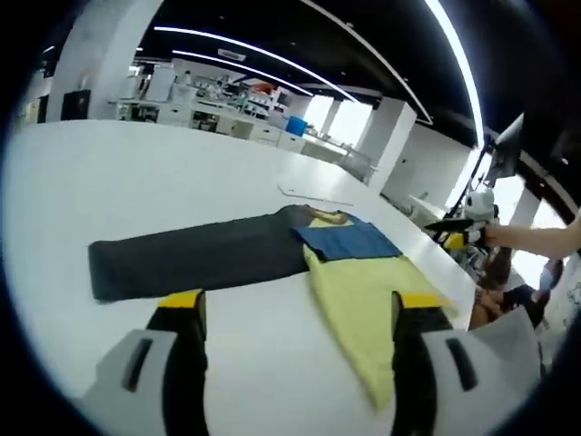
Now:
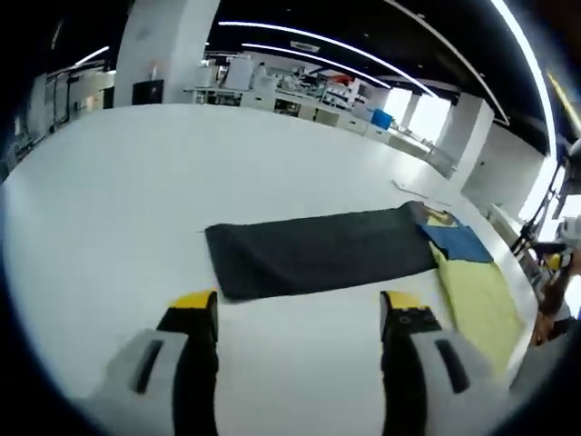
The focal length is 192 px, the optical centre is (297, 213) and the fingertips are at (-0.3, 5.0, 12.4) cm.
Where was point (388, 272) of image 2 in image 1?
[251, 278]
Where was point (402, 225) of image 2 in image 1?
[276, 230]
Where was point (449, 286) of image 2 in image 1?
[321, 289]
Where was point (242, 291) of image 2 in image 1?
[109, 295]
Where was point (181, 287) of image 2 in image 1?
[60, 300]
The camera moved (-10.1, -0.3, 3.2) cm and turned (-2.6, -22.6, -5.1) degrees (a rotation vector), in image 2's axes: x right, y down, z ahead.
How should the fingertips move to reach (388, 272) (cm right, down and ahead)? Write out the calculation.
Same point in image 1: (251, 278)
Lens distortion: too large to triangulate
Depth by eye ~ 20.9 cm
Right of the camera ~ 11.3 cm
Down from the camera ~ 7.4 cm
Offset = (right, down, depth) - fingertips = (11.3, 7.4, 20.9) - (-0.3, 5.0, 12.4) = (11.6, 2.4, 8.5) cm
Between the fingers? no
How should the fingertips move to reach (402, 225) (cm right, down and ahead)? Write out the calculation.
Same point in image 1: (276, 230)
Lens distortion: too large to triangulate
Depth by eye ~ 30.6 cm
Right of the camera ~ 18.8 cm
Down from the camera ~ 2.3 cm
Offset = (right, down, depth) - fingertips = (18.8, 2.3, 30.6) - (-0.3, 5.0, 12.4) = (19.1, -2.7, 18.2) cm
Between the fingers? no
